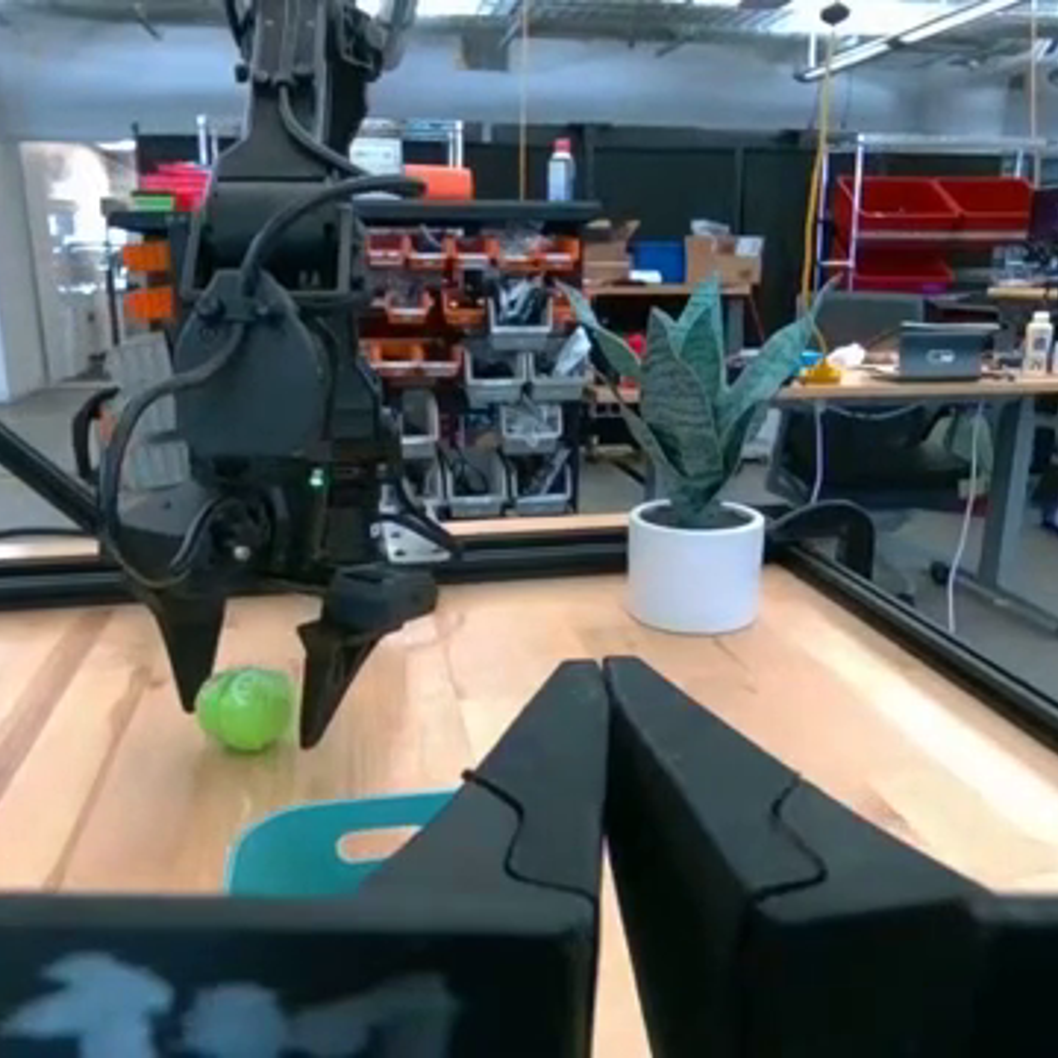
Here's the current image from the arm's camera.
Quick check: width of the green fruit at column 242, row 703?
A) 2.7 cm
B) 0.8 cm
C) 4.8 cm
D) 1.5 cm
C)
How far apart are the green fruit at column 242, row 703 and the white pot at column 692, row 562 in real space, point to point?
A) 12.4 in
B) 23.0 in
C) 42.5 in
A)
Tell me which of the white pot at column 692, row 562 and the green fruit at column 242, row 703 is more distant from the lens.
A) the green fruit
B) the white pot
B)
